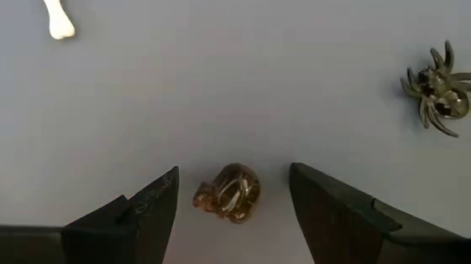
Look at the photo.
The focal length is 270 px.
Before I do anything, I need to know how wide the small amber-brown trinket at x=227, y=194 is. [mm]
18 millimeters

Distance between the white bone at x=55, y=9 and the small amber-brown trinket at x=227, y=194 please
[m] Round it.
0.10 meters

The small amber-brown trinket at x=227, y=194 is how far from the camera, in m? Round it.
0.09 meters

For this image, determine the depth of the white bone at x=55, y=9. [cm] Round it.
11 centimeters

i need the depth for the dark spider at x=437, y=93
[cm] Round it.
10 centimeters

